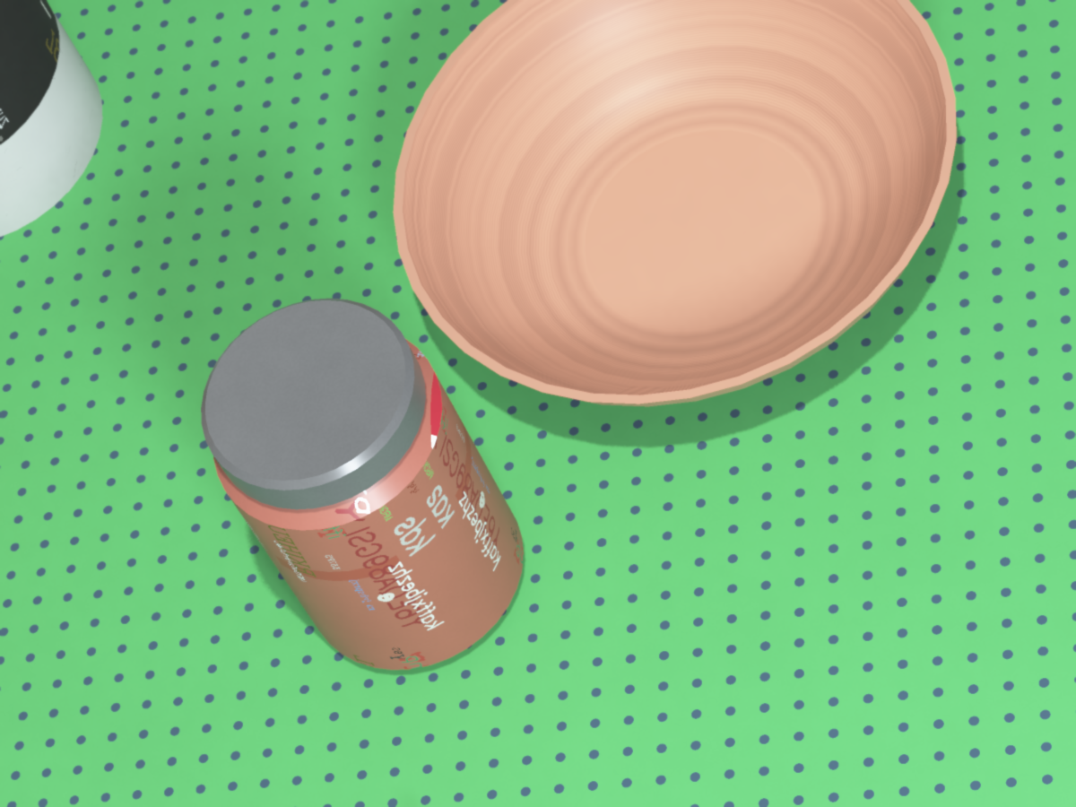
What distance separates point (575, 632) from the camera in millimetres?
1145

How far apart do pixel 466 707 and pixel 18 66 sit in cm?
27.2

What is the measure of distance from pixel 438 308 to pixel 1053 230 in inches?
7.55

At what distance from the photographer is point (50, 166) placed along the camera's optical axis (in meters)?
1.278

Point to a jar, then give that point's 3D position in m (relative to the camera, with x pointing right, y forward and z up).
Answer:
[361,483], at (-0.050, 1.068, -0.023)

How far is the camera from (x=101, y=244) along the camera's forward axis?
1275mm

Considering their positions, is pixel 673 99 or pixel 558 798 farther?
pixel 673 99

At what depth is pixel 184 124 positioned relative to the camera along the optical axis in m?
1.293

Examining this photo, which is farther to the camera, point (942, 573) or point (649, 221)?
point (649, 221)

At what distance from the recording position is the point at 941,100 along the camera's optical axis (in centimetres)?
115.9

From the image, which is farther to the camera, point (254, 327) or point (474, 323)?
point (474, 323)

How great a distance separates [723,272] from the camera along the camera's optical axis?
3.919 ft

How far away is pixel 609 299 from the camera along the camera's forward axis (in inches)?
47.28

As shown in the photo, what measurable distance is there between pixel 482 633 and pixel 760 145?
190mm

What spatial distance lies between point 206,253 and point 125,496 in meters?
0.094

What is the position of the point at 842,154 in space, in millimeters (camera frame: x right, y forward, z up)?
(97, 1203, 79)

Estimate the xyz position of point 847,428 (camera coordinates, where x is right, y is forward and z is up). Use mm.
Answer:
(95, 1156, -8)

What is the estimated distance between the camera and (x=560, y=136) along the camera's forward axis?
4.039 ft
